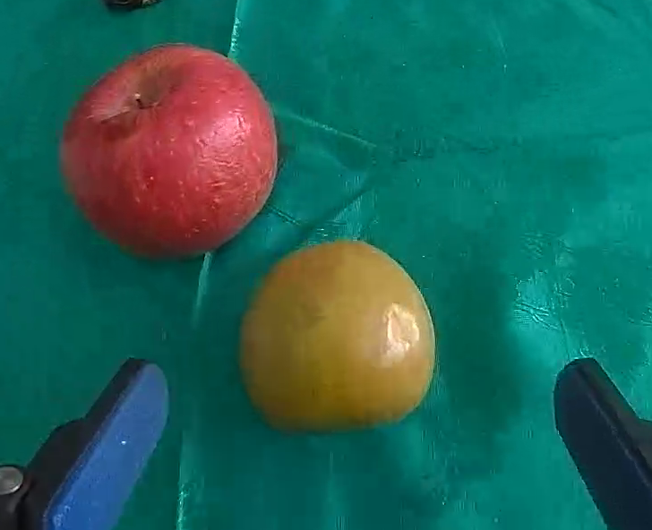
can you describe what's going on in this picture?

an apple and a round yellowish-brown fruit are sitting on a green sheet with some creases in it. two gripper fingers reach in from the bottom corners, and a bit of something dark peeks in at the top edge.

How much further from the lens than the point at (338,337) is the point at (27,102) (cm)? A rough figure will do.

~12 cm.

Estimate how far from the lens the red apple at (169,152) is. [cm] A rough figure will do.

~14 cm.

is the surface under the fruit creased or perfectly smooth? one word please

creased

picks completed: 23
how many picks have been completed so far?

23 picks have been completed.

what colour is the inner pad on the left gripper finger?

the pad on the left finger is blue.

